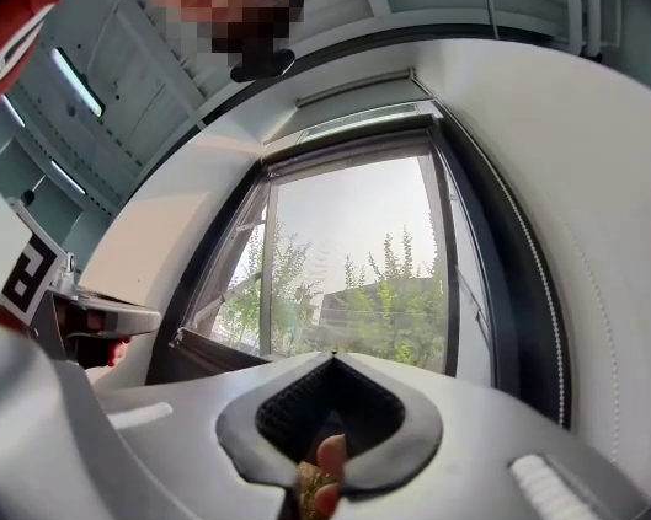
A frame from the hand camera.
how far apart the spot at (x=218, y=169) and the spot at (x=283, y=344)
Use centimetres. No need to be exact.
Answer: 68 centimetres.
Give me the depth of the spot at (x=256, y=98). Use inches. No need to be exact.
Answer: 27 inches.
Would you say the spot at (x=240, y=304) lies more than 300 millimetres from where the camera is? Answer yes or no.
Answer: Yes.
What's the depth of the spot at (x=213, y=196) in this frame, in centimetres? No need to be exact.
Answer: 56 centimetres.
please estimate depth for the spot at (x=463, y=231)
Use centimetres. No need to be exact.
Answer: 41 centimetres.
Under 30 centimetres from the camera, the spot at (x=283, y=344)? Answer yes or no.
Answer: No.
